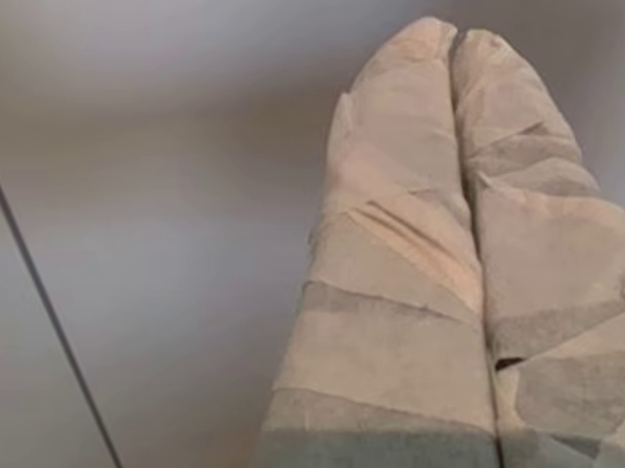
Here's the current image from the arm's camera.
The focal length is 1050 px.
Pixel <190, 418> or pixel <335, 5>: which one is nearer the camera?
pixel <335, 5>

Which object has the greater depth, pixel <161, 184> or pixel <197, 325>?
pixel <197, 325>

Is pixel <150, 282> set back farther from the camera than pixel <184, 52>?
yes

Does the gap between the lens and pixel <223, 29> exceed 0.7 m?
no

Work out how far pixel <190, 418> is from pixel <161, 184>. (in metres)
approximately 0.308 m

